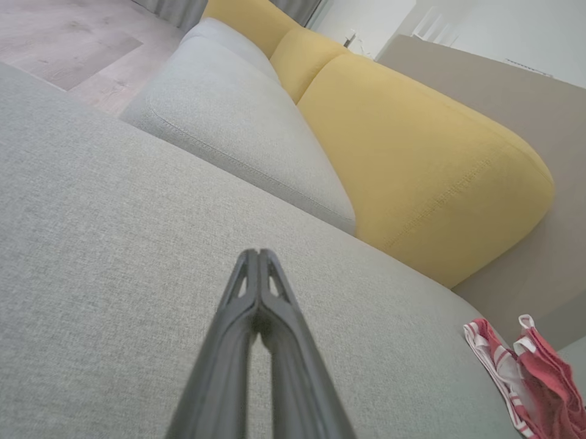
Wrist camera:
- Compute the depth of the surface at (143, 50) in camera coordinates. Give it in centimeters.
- Approximately 183.8 centimetres.
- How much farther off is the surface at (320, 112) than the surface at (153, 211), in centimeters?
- Approximately 106.1 centimetres.
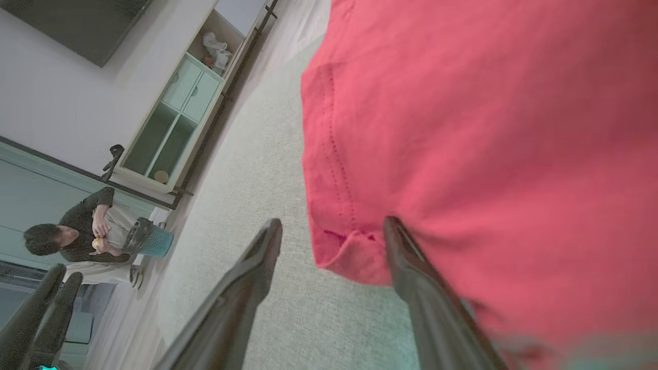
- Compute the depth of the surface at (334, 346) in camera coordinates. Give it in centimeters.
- Approximately 12.3 centimetres.
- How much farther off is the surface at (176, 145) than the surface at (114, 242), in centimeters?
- Approximately 30.4 centimetres.
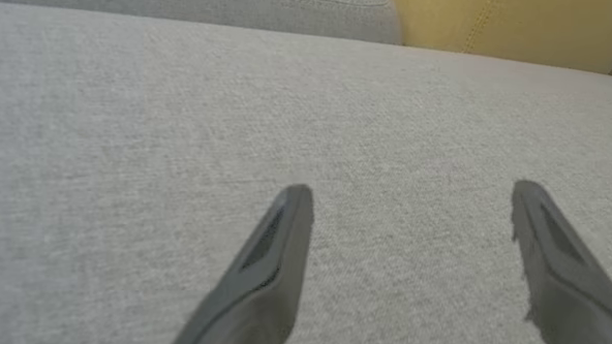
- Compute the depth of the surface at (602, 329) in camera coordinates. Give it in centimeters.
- Approximately 6.4 centimetres.
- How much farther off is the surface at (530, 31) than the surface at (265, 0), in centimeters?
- Approximately 7.4 centimetres.
